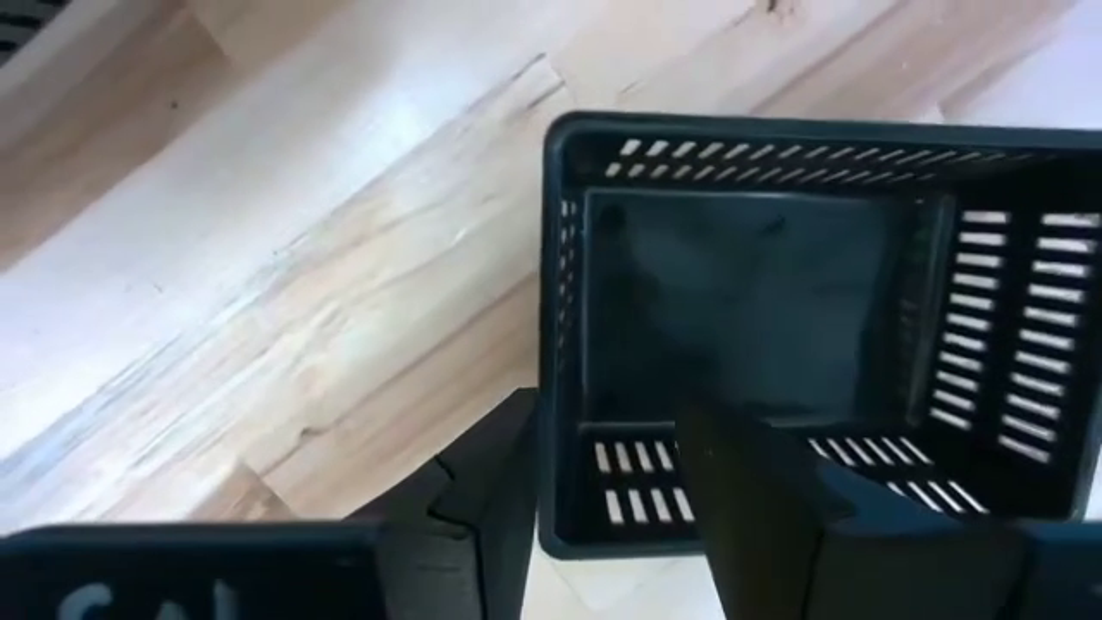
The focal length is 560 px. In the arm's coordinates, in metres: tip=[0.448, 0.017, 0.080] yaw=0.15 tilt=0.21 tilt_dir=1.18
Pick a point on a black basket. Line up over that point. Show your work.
Black basket: at (817, 272)
Where the gripper would land: (564, 335)
Offset right in the picture ≈ 0.089 m
Offset up in the picture ≈ 0.019 m
Picture right, in the arm's axes = (cos(yaw), sin(yaw)) = (cos(0.15), sin(0.15)) = (0.989, 0.149)
Picture up, in the arm's axes = (-sin(yaw), cos(yaw)) = (-0.149, 0.989)
Move = offset right × picture right + offset up × picture up = 0.089 × (0.989, 0.149) + 0.019 × (-0.149, 0.989) = (0.085, 0.032) m
Goal = tip + move = (0.448, 0.017) + (0.085, 0.032) = (0.533, 0.049) m
Length of the move = √(0.085² + 0.032²) = 0.091 m
Lined up before the move (within 0.02 m)? 0.091 ≥ 0.02, so no
